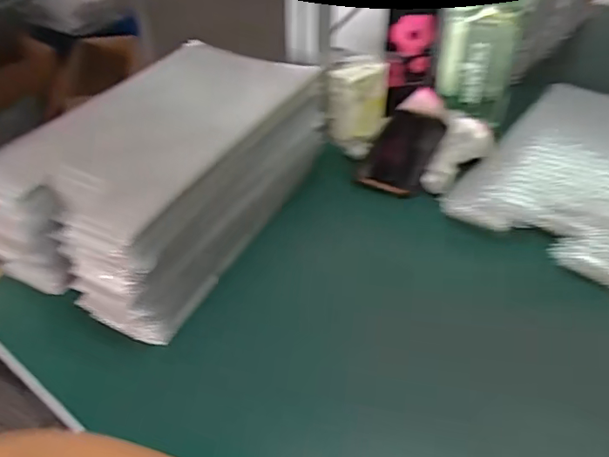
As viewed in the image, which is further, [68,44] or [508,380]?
[68,44]

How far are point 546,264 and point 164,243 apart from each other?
39.0cm

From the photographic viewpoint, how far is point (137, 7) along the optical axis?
1896mm

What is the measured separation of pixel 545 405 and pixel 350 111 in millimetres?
411

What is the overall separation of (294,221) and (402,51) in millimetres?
278

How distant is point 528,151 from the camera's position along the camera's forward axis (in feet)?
2.203

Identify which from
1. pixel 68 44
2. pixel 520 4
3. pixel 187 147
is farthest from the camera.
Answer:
pixel 68 44

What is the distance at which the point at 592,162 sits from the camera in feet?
2.048

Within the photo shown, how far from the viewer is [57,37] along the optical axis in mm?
2385

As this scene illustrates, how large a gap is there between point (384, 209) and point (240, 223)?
0.180 m

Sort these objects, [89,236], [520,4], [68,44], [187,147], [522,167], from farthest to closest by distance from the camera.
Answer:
[68,44] > [520,4] > [522,167] > [187,147] > [89,236]

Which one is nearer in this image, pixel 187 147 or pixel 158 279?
pixel 158 279

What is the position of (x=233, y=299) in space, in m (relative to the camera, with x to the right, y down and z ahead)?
(-0.076, 0.076, 0.574)

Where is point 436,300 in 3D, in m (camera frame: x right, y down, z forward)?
(0.140, 0.077, 0.593)

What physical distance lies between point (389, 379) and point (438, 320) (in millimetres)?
83

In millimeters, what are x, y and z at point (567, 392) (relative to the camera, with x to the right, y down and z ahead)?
(246, 154, 528)

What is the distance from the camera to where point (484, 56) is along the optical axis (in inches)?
27.92

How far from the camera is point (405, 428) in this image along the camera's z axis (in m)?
0.537

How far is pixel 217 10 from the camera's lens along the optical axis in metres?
2.090

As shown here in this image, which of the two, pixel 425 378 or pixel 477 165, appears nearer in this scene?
pixel 425 378

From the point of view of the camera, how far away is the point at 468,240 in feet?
2.026

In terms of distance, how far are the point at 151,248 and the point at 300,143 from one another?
263 millimetres

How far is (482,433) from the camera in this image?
530mm
